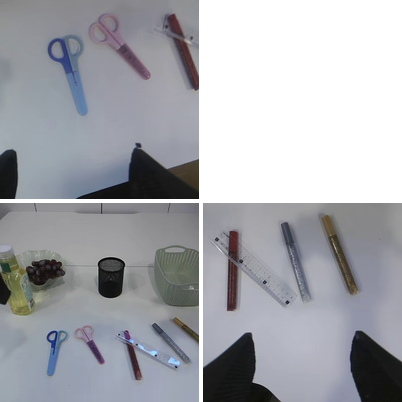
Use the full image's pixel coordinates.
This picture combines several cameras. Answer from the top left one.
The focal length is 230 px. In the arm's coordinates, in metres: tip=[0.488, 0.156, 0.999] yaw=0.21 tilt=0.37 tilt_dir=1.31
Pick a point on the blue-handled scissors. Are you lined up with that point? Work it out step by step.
Blue-handled scissors: at (70, 70)
Spot straight below the gripper: (45, 122)
Error right in the picture ~ 0.036 m
Error up in the picture ~ 0.078 m
Picture right, in the arm's axes = (cos(yaw), sin(yaw)) = (cos(0.21), sin(0.21)) = (0.978, 0.208)
Picture up, in the arm's axes = (-sin(yaw), cos(yaw)) = (-0.208, 0.978)
Move = error right * picture right + error up * picture up = 0.036 * (0.978, 0.208) + 0.078 * (-0.208, 0.978) = (0.019, 0.084) m
Goal = tip + move = (0.488, 0.156) + (0.019, 0.084) = (0.507, 0.240) m
Length of the move = sqrt(0.019**2 + 0.084**2) = 0.086 m
Lined up (within 0.02 m)? 0.086 >= 0.02, so no
